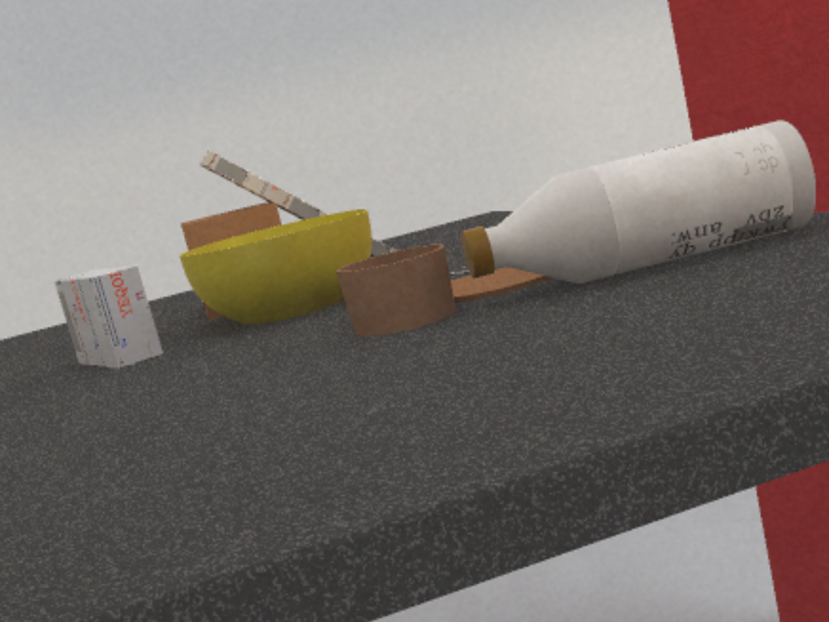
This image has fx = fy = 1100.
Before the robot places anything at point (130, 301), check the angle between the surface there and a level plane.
90 degrees.
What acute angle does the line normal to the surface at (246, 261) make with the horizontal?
4 degrees.
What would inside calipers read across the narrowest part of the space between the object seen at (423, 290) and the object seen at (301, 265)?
0.10 m.
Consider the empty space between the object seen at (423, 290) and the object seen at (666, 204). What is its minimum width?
0.01 m.
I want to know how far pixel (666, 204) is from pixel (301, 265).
0.28 m.
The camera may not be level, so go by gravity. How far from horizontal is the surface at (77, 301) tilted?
90 degrees.
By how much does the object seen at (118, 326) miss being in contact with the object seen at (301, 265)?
0.04 m.
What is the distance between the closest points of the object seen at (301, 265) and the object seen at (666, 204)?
0.16 m.
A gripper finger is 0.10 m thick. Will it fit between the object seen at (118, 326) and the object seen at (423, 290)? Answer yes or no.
Yes.
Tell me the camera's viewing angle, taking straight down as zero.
81 degrees.
